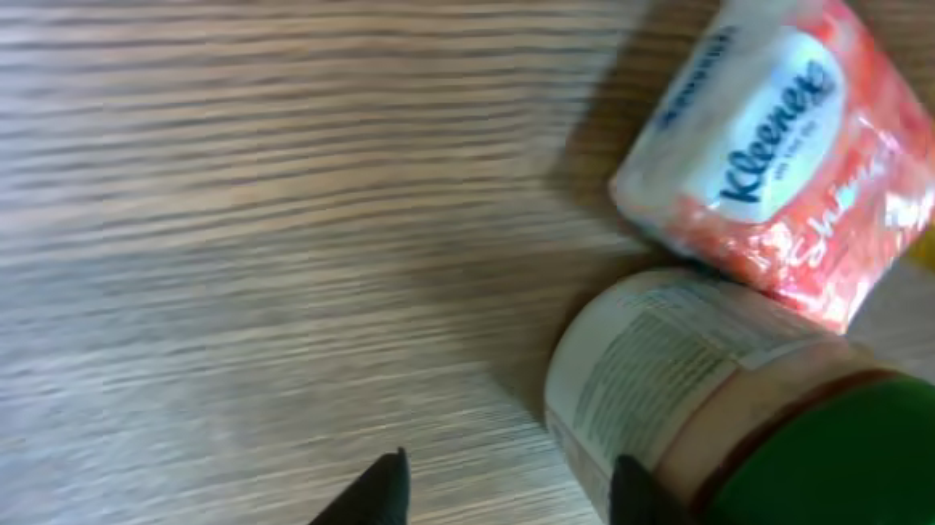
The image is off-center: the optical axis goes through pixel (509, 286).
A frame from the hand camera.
Question: What are the components, in inches, of the vector that starts at the fingertips and ends at the smooth green plastic lid? Use camera axes x right, y up, z backward.
Answer: (2.1, 0.2, 0.9)

Question: Using camera axes x right, y up, z backward, what displacement in inches would take the gripper's fingertips to the packet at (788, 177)?
Answer: (2.2, 2.2, -0.3)

